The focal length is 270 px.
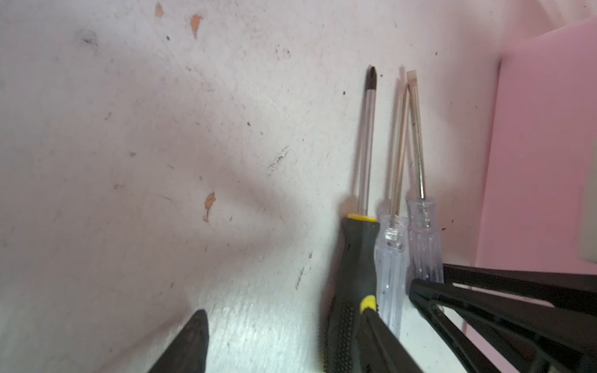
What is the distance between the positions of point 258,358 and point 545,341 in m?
0.12

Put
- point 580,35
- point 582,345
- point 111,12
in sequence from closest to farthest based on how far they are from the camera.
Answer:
point 111,12
point 582,345
point 580,35

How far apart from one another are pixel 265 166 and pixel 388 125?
0.272 feet

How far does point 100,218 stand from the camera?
0.08 meters

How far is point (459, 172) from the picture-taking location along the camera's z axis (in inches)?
8.10

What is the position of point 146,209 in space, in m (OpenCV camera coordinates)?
(-0.054, 0.008, 0.091)

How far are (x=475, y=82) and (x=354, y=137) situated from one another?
0.440 ft

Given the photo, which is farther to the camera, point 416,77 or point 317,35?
point 416,77

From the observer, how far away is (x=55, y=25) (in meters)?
0.07

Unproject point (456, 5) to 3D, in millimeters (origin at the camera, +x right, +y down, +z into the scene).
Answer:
(110, -119, 189)

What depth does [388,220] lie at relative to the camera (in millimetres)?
158

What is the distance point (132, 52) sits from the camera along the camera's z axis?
0.08 metres

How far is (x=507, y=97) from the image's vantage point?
0.22 m

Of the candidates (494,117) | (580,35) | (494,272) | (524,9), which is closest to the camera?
(494,272)

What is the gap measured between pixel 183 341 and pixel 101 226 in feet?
0.14

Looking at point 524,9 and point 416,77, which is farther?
point 524,9

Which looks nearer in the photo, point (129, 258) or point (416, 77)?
point (129, 258)

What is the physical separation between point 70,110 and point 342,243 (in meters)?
0.13

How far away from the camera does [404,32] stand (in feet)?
0.53

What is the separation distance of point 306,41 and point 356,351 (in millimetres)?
134

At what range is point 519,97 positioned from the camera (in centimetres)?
21.1

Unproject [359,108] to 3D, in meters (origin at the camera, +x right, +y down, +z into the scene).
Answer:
(0.032, -0.039, 0.144)

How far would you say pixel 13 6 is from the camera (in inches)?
2.65
